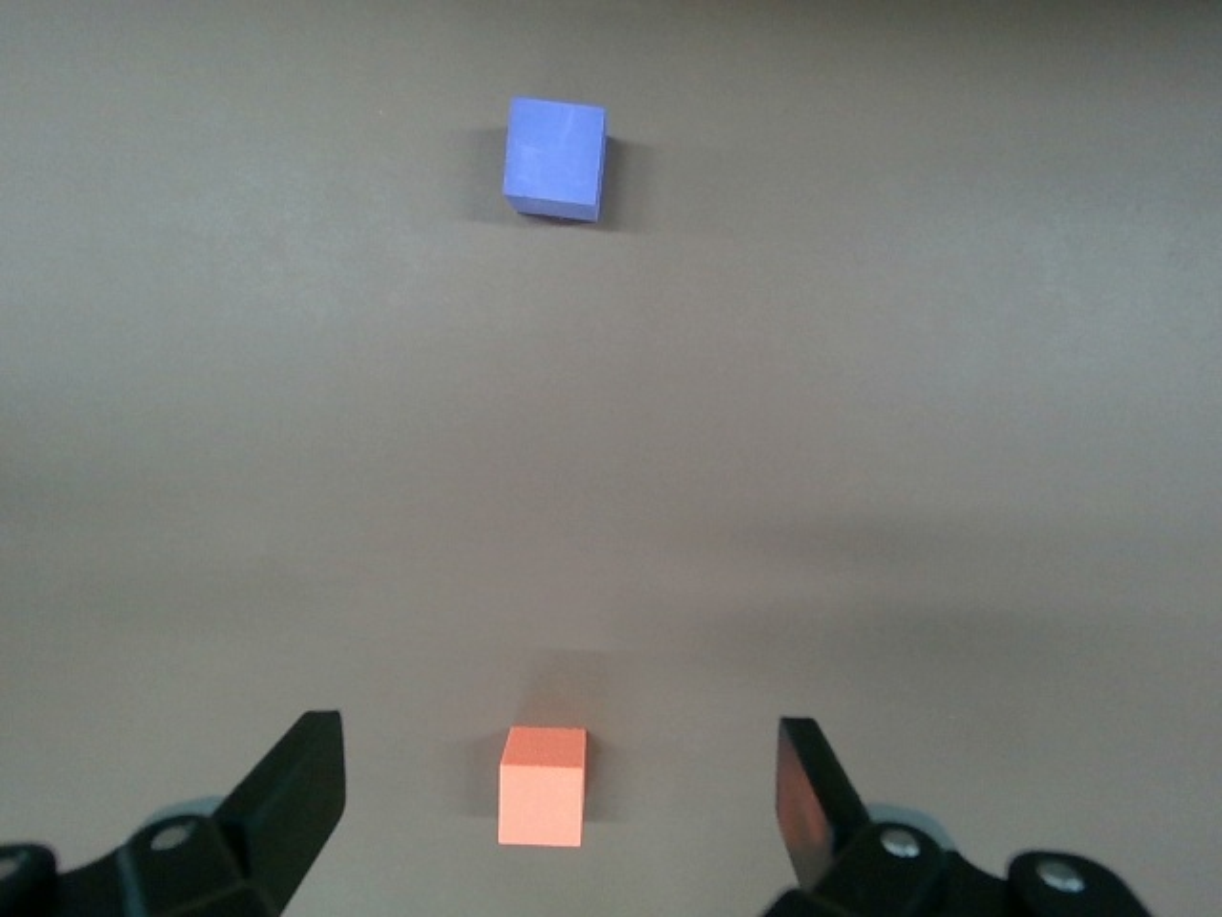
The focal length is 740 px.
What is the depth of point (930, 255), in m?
0.528
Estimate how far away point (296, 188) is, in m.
0.518
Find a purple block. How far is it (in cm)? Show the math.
Pixel: (558, 159)
Edges: (549, 215), (560, 101)
Span in the image = sqrt((560 - 549)^2 + (215 - 101)^2) = 115 px
Actual span: about 7.0 cm
Distance = focal length * actual span / span in the image = 740 * 7.0 / 115 = 45.0 cm
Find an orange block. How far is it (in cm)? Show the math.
Pixel: (543, 786)
Edges: (498, 784), (584, 788)
Span in the image = sqrt((584 - 498)^2 + (788 - 784)^2) = 86 px
Actual span: about 6.2 cm
Distance = focal length * actual span / span in the image = 740 * 6.2 / 86 = 53.3 cm
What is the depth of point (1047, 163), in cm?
51.9
